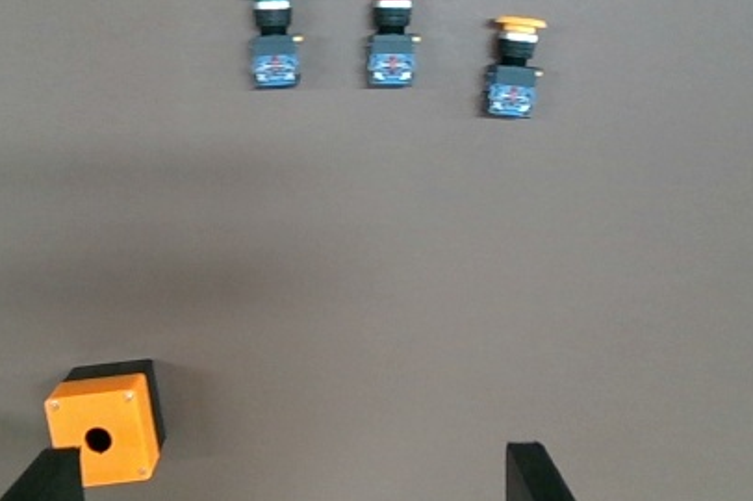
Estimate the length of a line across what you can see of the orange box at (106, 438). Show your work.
Actual span ≈ 9.7 cm
Edges: (98, 366), (112, 482)
Span in the image = √((112 - 98)² + (482 - 366)²) = 117 px
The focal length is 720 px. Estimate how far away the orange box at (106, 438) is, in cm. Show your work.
Depth = focal length × actual span / span in the image = 720 × 9.7 / 117 = 59.7 cm
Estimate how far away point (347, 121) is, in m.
0.593
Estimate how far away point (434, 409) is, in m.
0.643
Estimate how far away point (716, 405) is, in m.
0.648
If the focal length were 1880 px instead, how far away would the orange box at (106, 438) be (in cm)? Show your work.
Depth = focal length × actual span / span in the image = 1880 × 9.7 / 117 = 155.9 cm
